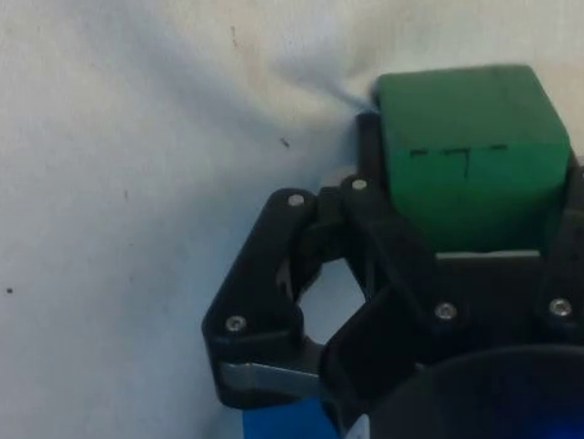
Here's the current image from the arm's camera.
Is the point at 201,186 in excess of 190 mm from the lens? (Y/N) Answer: Y
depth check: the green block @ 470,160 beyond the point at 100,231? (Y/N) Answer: N
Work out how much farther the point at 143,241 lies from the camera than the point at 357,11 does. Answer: 40 mm
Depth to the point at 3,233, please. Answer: 265 mm
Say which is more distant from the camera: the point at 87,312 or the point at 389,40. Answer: the point at 87,312
